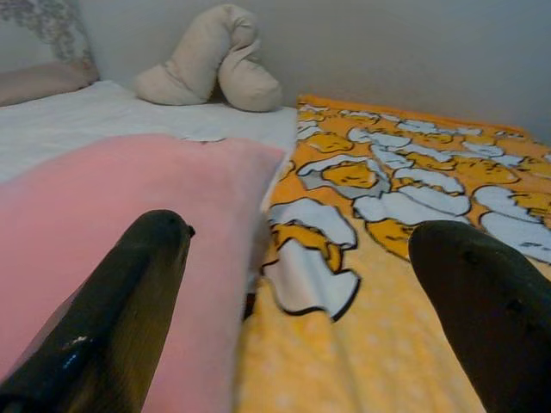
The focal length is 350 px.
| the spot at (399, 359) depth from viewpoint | 29.8 cm. |
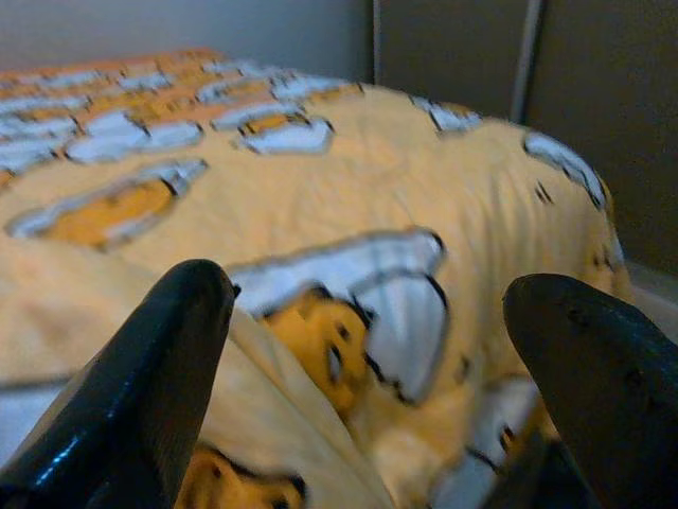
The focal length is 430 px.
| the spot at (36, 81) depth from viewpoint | 106.2 cm. |
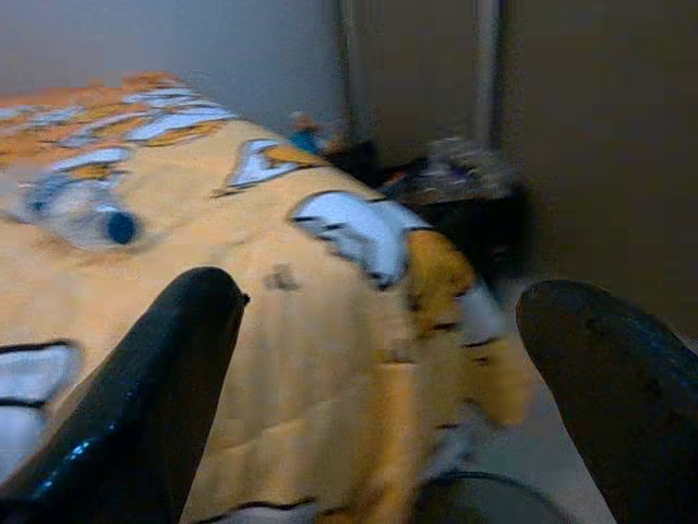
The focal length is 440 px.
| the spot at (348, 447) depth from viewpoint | 39.7 cm. |
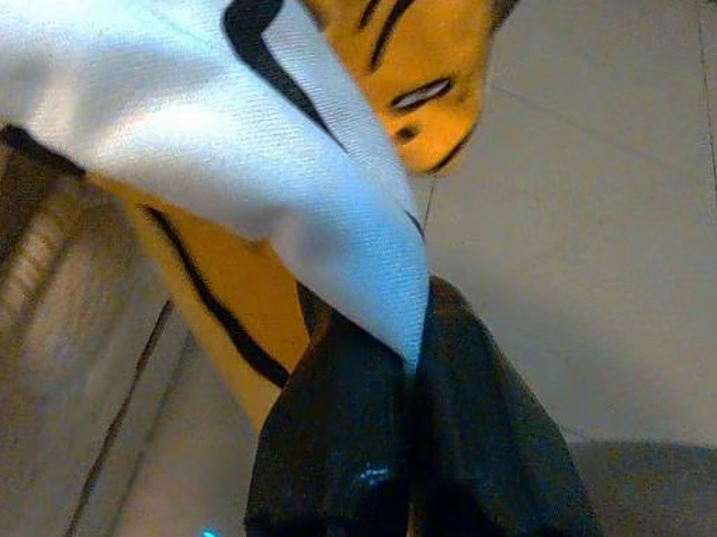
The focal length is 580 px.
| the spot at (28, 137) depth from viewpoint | 6.7 cm. |
